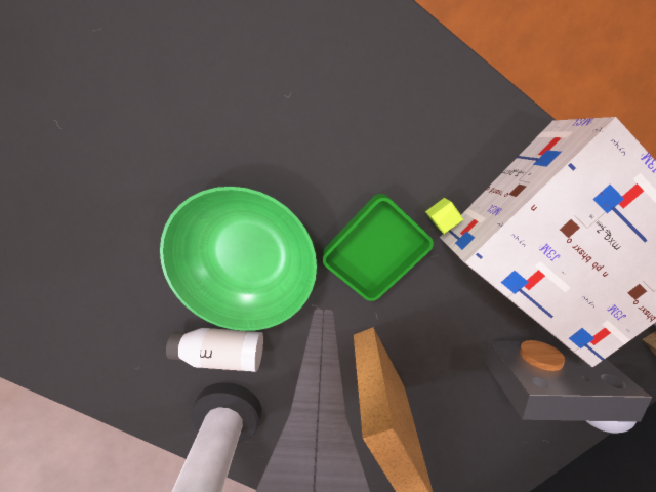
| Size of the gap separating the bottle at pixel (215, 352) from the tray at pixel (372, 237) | 115 millimetres |
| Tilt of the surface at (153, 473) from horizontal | 90 deg |
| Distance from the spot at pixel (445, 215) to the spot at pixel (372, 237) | 74 millimetres |
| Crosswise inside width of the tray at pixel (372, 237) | 70 millimetres |
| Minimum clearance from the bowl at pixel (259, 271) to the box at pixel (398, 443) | 82 millimetres |
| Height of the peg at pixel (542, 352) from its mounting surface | 7 millimetres |
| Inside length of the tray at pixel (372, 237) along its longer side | 87 millimetres |
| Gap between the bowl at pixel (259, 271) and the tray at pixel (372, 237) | 12 millimetres |
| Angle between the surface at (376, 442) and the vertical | 90 deg |
